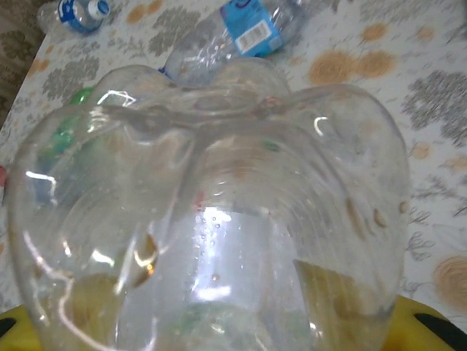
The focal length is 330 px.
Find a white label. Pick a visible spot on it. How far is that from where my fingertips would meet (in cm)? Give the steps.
Where the fingertips would meet: pixel (213, 281), depth ≈ 9.3 cm
White label: pixel (253, 36), depth ≈ 35.0 cm
Ahead = object depth - fingertip depth = 35.0 - 9.3 = 25.7 cm
Right of the fingertips ≈ 4.7 cm
Down from the fingertips ≈ -16.5 cm
Straight-line distance = √(ahead² + right² + down²) = √(25.7² + 4.7² + (-16.5)²) = 30.9 cm
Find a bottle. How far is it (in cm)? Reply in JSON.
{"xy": [261, 19], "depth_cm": 34.6}
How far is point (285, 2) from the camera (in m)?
0.34
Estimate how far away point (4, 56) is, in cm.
71.0
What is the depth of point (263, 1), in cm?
35.0
